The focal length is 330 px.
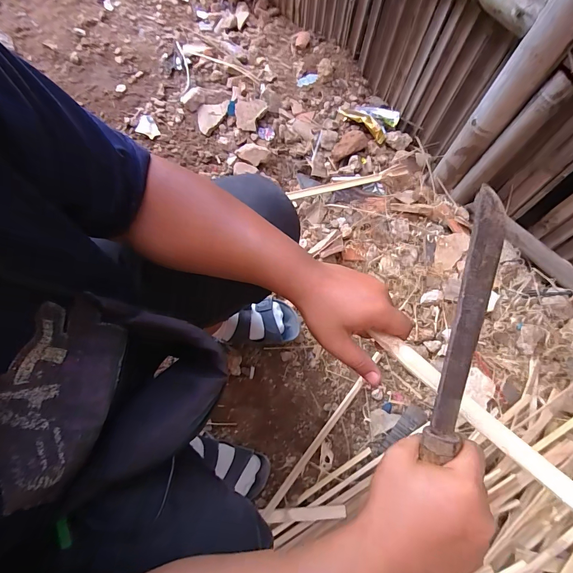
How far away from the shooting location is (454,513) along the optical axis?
250 millimetres

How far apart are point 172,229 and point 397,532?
0.341 meters

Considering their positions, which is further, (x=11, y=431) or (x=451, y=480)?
(x=451, y=480)

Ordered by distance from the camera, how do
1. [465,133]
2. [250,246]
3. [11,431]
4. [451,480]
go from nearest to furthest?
[11,431] < [451,480] < [250,246] < [465,133]

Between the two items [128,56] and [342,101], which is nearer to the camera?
[342,101]

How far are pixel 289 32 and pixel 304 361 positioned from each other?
1.031 m

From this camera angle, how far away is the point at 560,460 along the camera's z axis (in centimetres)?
63.4

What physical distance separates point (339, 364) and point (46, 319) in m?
0.631

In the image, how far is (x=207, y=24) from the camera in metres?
1.151

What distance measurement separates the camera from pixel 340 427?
2.407 feet

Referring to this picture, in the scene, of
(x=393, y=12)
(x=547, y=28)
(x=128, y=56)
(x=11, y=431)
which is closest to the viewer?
(x=11, y=431)

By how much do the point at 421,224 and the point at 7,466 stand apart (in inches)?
33.84

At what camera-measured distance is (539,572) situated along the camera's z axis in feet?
1.887

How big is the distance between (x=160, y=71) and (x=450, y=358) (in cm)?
122.4

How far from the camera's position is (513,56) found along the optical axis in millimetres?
615

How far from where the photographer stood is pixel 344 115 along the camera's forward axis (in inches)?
36.91

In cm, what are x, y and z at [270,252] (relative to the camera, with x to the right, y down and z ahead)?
(-1.7, -3.6, 34.6)

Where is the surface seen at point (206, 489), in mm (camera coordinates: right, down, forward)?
(-88, 224, 363)

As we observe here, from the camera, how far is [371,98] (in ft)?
3.155

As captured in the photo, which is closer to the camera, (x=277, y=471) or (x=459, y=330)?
(x=459, y=330)

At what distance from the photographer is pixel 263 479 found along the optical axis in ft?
2.274

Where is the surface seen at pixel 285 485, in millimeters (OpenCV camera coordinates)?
(-3, 403, 666)

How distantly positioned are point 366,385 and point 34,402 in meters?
0.647
